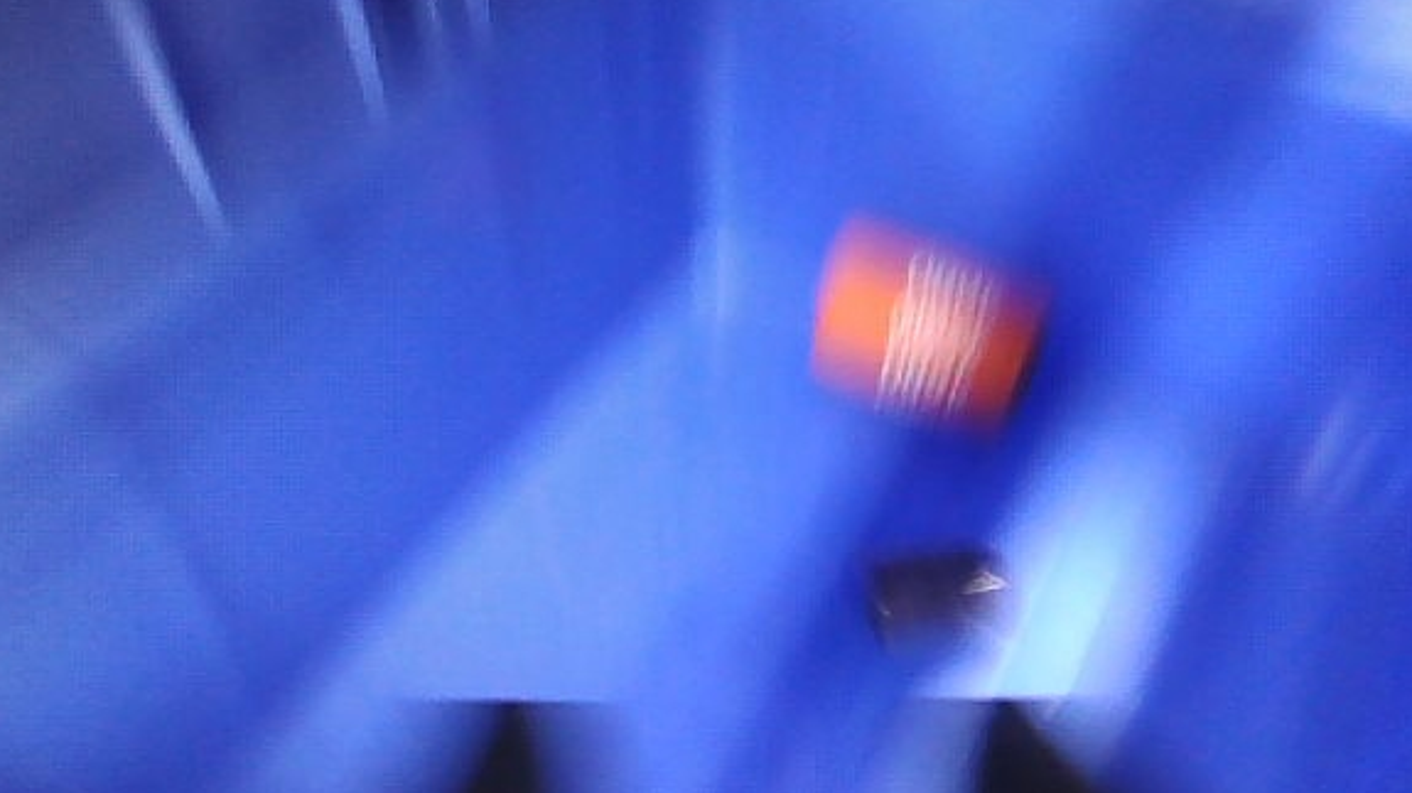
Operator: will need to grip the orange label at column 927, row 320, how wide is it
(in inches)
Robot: 3.1 inches.
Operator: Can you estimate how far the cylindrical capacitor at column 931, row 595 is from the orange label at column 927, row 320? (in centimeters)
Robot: 9.9 centimeters.
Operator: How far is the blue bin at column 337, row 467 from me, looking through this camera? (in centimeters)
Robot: 33.5 centimeters.
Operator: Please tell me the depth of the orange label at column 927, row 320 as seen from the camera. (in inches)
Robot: 16.6 inches.
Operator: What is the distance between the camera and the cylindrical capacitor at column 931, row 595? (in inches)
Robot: 14.9 inches.
